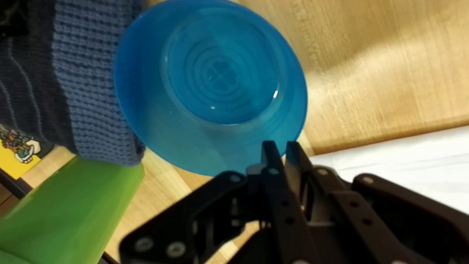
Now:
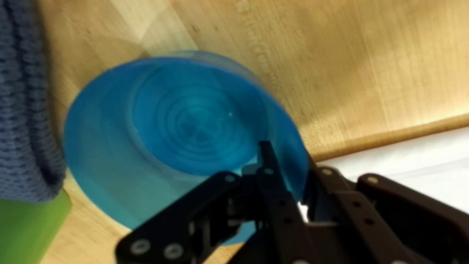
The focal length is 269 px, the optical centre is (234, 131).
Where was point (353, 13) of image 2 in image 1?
[392, 21]
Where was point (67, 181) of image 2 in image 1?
[144, 154]
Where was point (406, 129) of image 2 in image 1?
[437, 121]
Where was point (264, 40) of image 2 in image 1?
[316, 42]
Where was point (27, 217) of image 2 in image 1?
[119, 176]
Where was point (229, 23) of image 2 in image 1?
[289, 28]
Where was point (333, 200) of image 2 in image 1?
on the gripper
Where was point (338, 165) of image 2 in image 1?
[374, 151]
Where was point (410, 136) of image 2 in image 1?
[441, 127]
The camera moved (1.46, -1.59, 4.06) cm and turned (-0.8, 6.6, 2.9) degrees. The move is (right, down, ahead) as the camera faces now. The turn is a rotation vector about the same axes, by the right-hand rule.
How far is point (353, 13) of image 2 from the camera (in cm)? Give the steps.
Match in image 1: (392, 21)
Lens distortion: small
Without the rotation = (392, 21) rotated by (0.8, -6.6, -2.9) degrees = (348, 16)
Disparity in x = 348 - 353 = -5 px, too small to triangulate
Depth by eye: about 13.5 cm
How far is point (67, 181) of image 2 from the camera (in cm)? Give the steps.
Match in image 1: (144, 154)
Lens distortion: small
Without the rotation = (144, 154) rotated by (0.8, -6.6, -2.9) degrees = (109, 157)
Disparity in x = 109 - 67 = 42 px
Pixels from centre = 109 - 234 = -125 px
Depth = (focal length * move right - pixels from centre * move ahead) / disparity = (269 * 1.46 - (-125) * 4.06) / 42 = (392.74 - (-507.5)) / 42 = 900.24 / 42 = 21.4 cm
